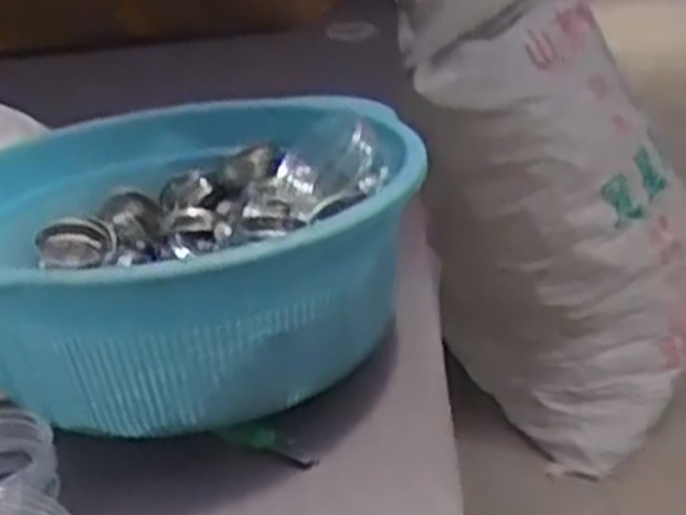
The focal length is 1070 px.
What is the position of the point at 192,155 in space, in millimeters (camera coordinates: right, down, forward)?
(-103, -70, 744)

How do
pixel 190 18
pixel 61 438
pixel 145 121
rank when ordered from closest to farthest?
1. pixel 61 438
2. pixel 145 121
3. pixel 190 18

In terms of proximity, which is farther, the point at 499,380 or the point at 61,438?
the point at 499,380

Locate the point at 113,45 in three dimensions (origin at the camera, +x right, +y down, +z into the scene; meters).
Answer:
(-0.282, -0.262, 1.351)

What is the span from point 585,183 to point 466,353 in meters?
0.337

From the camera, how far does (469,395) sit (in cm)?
170.1

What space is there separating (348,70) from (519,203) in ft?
0.997

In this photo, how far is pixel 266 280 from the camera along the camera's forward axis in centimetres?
51.2

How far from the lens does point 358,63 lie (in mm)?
1361

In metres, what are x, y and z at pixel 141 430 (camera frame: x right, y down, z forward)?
(-0.102, 0.088, 0.554)

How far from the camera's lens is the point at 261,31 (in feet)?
4.358

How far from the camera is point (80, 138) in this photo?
2.328 ft

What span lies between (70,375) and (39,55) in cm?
93.6

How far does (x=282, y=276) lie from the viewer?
0.515m

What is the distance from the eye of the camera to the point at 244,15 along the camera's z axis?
51.77 inches

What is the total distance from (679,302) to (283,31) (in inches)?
30.62

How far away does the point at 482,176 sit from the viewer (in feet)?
4.764

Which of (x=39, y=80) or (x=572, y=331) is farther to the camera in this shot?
(x=572, y=331)

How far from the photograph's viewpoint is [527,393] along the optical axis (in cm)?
165.0

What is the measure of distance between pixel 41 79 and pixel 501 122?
0.602 m

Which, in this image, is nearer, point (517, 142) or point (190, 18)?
point (190, 18)

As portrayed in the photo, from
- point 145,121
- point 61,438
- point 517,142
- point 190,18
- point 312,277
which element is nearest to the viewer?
point 312,277

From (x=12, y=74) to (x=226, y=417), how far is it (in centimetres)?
98.6
